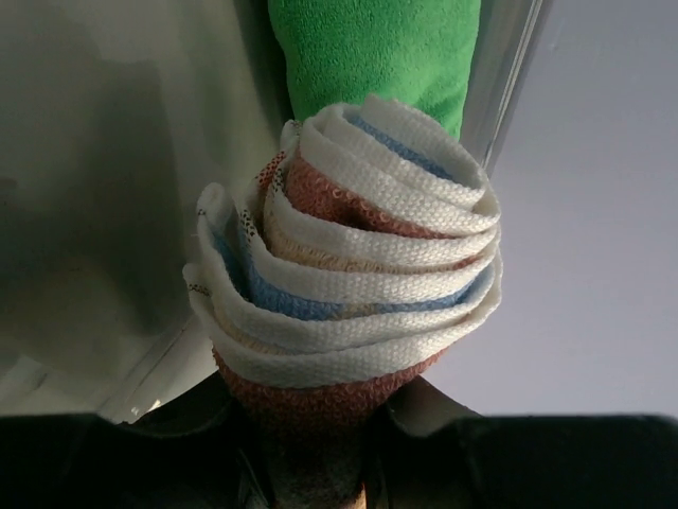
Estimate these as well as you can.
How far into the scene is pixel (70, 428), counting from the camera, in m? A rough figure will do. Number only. 0.03
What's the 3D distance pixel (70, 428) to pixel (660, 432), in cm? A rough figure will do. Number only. 5
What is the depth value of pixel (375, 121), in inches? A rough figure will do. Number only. 3
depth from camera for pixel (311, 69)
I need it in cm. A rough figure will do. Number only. 14
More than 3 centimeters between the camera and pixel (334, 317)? Yes
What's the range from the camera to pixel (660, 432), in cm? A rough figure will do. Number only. 3
